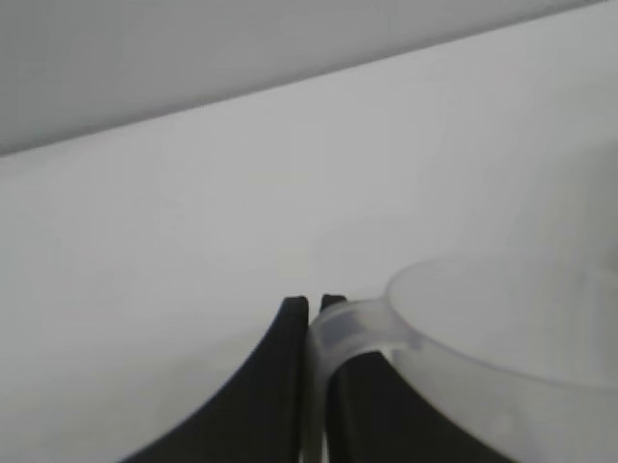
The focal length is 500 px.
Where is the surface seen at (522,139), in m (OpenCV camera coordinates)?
(0.130, -0.050, 0.314)

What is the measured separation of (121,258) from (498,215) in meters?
0.200

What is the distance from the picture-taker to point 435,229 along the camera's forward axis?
0.860 ft

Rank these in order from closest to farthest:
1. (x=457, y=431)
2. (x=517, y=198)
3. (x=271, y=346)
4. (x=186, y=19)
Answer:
(x=457, y=431)
(x=271, y=346)
(x=517, y=198)
(x=186, y=19)

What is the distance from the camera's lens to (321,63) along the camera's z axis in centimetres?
38.8

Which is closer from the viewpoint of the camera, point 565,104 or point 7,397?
point 7,397

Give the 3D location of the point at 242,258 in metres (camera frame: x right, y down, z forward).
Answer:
(-0.037, 0.020, 0.257)

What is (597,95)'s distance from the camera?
1.137 feet

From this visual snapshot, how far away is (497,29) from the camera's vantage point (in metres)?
0.433

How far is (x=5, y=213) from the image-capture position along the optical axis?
11.74 inches

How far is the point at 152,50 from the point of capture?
0.337 meters

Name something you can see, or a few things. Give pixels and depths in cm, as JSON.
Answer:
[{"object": "rice scoop", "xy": [501, 317], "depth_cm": 22.4}]

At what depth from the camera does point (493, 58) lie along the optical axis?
1.306 feet

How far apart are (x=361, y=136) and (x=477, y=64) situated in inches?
5.22

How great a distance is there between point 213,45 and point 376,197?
0.541 feet

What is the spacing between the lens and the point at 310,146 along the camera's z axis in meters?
0.328

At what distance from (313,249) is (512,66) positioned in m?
0.240

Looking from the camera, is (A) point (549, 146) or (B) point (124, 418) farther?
(A) point (549, 146)
